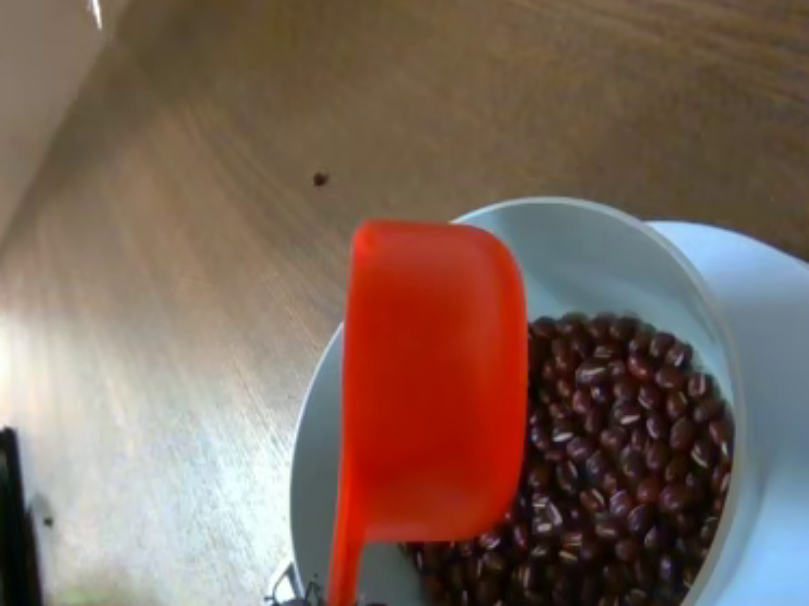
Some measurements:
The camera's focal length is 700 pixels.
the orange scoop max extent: 48 millimetres
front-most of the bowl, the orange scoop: the orange scoop
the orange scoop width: 25 millimetres
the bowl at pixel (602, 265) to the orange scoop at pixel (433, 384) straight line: 91 millimetres
